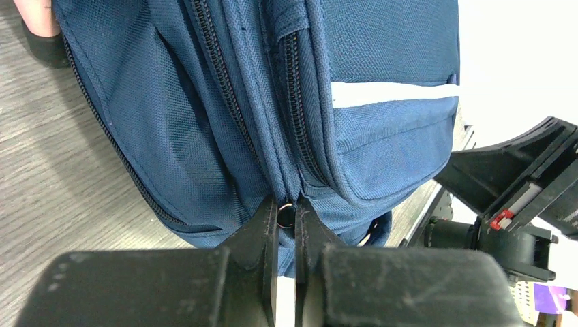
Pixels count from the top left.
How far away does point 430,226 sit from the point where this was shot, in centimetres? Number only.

46.9

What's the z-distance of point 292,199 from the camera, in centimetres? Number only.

12.4

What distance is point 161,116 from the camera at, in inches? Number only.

4.2

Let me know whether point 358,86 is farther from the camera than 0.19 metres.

No.

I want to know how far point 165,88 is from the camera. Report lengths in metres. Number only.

0.106

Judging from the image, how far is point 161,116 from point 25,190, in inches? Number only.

4.1

